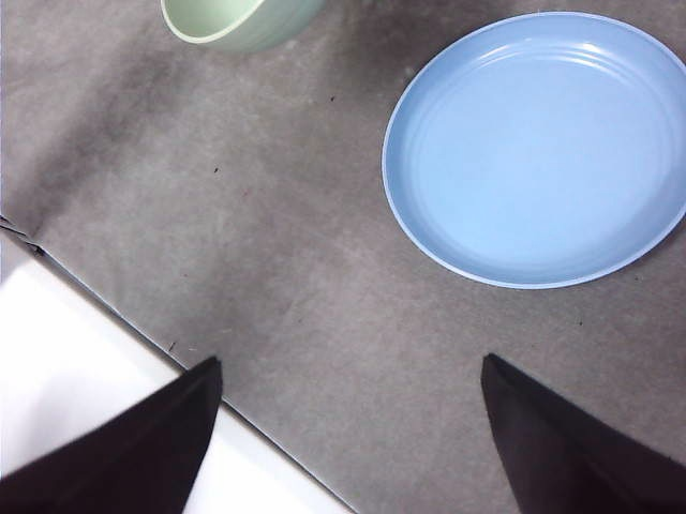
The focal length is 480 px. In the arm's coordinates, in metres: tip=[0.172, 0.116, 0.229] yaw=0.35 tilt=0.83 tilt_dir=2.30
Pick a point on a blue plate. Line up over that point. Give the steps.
Blue plate: at (534, 157)
Spot straight below the gripper: (476, 419)
Offset right in the image ≈ 0.057 m
Offset up in the image ≈ 0.173 m
Image right, in the arm's axes = (cos(yaw), sin(yaw)) = (cos(0.35), sin(0.35)) = (0.939, 0.343)
Image up, in the arm's axes = (-sin(yaw), cos(yaw)) = (-0.343, 0.939)
Move = offset right × image right + offset up × image up = 0.057 × (0.939, 0.343) + 0.173 × (-0.343, 0.939) = (-0.006, 0.182) m
Goal = tip + move = (0.172, 0.116) + (-0.006, 0.182) = (0.166, 0.298) m
Distance to move = √((-0.006)² + 0.182²) = 0.182 m
Lined up before the move (within 0.02 m)? 0.182 ≥ 0.02, so no
